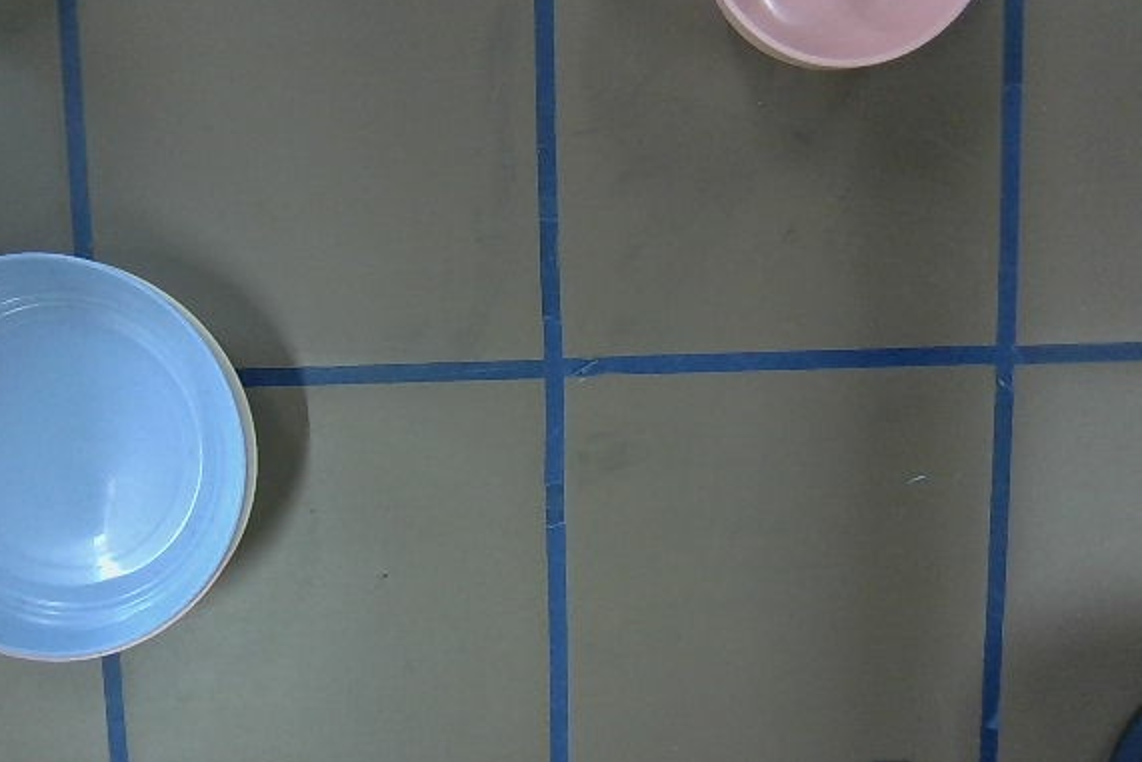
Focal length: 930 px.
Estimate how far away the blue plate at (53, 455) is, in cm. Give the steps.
Real span ~ 20.8 cm
Opposite edges: (59, 255), (59, 661)
Span in pixels = 661 - 255 = 406 px
Distance from the camera = focal length * real span / span in pixels = 930 * 20.8 / 406 = 47.6 cm
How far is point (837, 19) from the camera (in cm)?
46.1
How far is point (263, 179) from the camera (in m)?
0.485
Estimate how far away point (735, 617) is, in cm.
50.8
